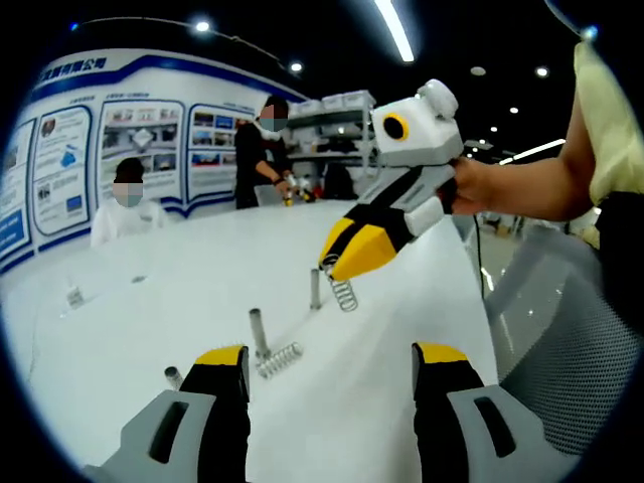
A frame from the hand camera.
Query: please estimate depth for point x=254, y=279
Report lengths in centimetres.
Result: 37.3 cm, roughly.
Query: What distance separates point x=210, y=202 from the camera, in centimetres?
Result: Roughly 217.1 cm from the viewpoint.
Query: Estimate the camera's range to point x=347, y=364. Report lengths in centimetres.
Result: Roughly 19.4 cm.
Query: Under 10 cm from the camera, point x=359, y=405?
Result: no
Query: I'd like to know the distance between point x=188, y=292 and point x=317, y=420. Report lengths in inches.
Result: Straight line: 11.6 in.
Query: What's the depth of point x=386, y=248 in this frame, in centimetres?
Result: Somewhere near 14.9 cm.
